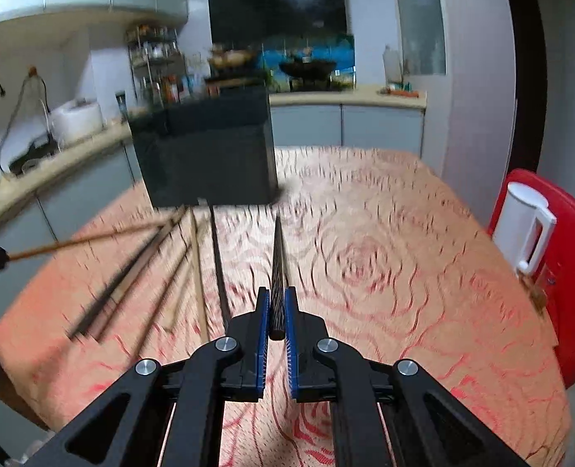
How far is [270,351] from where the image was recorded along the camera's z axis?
177mm

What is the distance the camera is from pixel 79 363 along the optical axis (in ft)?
0.496

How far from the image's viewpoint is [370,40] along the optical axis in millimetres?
1187

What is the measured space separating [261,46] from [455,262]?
169.0 centimetres

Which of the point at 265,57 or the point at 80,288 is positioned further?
the point at 265,57

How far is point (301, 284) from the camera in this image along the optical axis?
0.234 metres

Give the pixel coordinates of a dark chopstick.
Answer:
(278,260)

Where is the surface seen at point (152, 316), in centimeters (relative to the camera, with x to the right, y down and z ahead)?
(-12.4, 7.7, 20.4)

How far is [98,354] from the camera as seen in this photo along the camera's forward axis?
0.163 m

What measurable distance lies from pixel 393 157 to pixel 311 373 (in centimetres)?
55.1

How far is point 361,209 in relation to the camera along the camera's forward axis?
0.339m

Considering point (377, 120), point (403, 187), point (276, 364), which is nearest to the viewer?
point (276, 364)

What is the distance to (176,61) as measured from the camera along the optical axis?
1347 millimetres

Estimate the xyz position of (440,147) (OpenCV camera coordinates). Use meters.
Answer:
(0.585, -0.325, 0.809)

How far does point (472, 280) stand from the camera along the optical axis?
0.211 metres

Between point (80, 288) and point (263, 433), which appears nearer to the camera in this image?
point (263, 433)

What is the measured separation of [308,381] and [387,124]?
116.5 cm

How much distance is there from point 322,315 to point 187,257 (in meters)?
0.166
